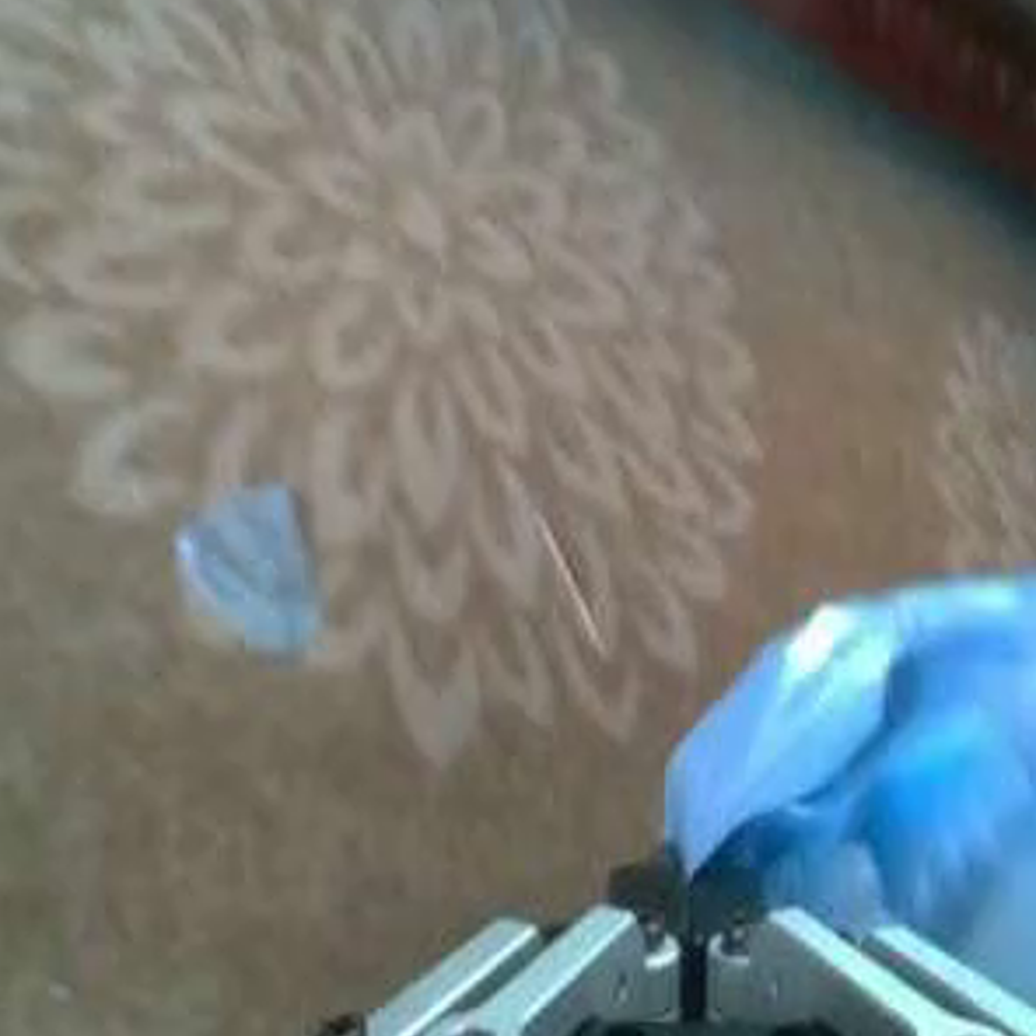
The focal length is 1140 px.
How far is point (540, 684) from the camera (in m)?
0.519
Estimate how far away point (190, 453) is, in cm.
46.2
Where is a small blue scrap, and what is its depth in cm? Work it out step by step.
Location: (246, 572)
Edges: (189, 592), (311, 560)
Span in pixels = √((311 - 189)² + (592 - 560)²) = 126 px
Real span ≈ 5.0 cm
Depth = focal length × real span / span in pixels = 1140 × 5.0 / 126 = 45.2 cm
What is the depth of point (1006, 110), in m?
0.814
